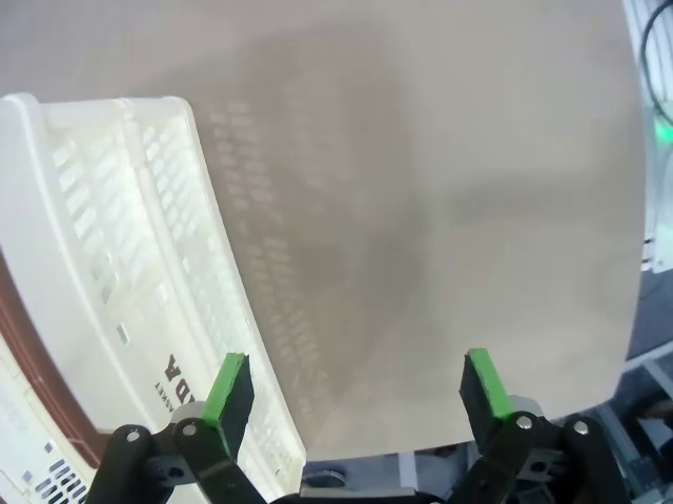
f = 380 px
(1) Say the depth of the spot at pixel column 23, row 141. A rough figure will do. Reply in plain English.
Solution: The spot at pixel column 23, row 141 sits about 10 cm away.
(2) From where the camera sits, does the spot at pixel column 77, row 242 lie nearer than the spot at pixel column 198, row 263? Write 1 for yes and 0 for no.
Solution: 1
(3) The spot at pixel column 274, row 168 — depth? A rough figure will do. Reply in plain English.
Solution: 27 cm, roughly.
(4) In this picture, how far from the camera is the spot at pixel column 34, row 205? A rough figure will do. Reply in plain English.
Solution: About 11 cm.
